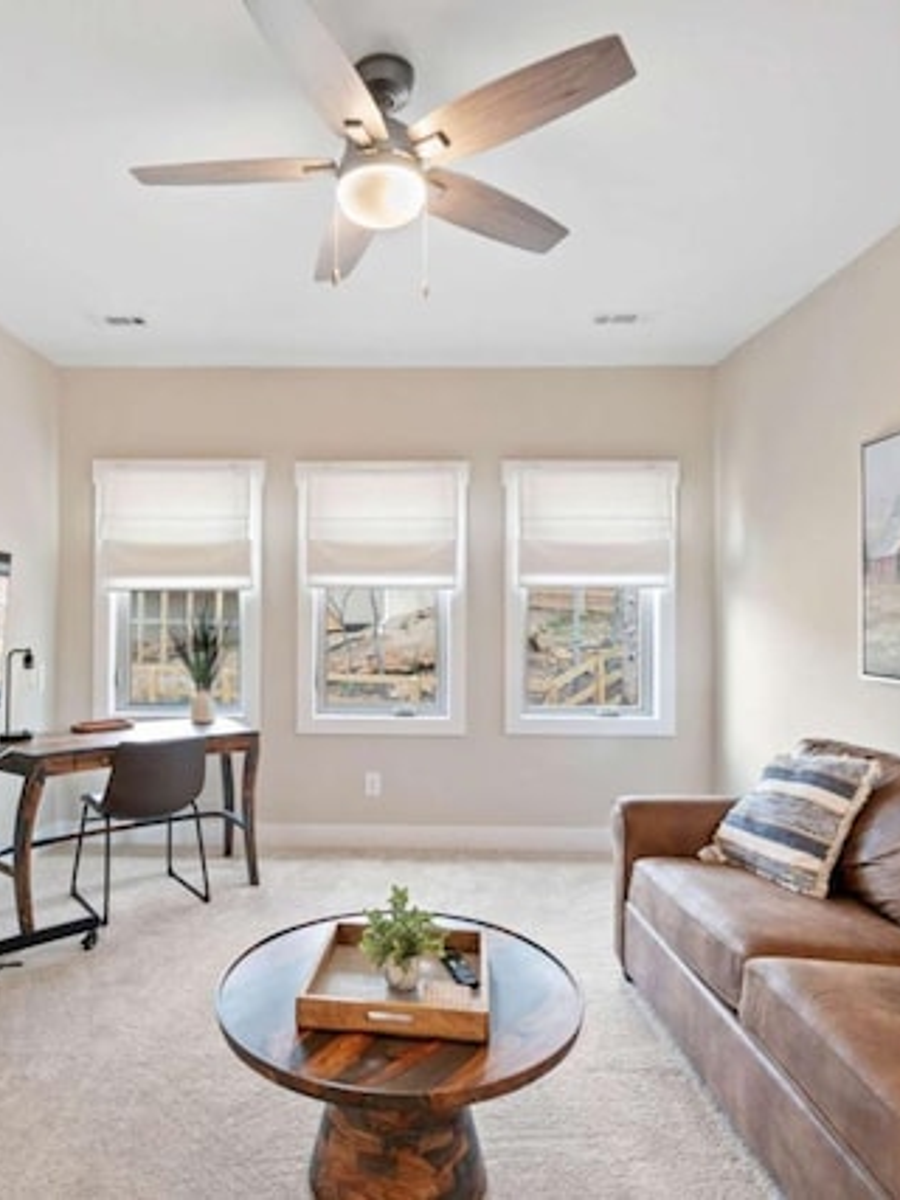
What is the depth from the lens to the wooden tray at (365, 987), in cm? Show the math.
Opposite edges: (295, 1000), (490, 1015)
Physical size parallel to the image plane ≈ 40.0 cm
Apparent size = √((490 - 295)² + (1015 - 1000)²) = 196 px
Focal length ≈ 750 px
Depth = focal length · physical size / apparent size = 750 · 40.0 / 196 = 153.1 cm
